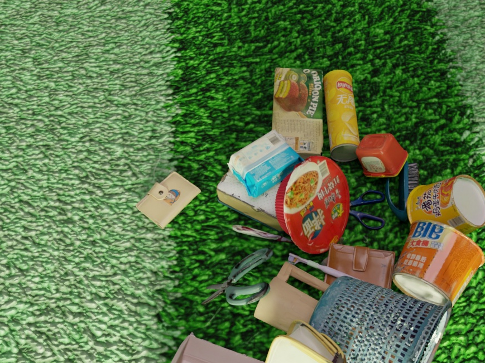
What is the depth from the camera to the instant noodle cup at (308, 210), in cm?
101.6
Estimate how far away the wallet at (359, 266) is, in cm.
99.6
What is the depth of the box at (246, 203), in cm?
107.2
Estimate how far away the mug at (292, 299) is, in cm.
95.8
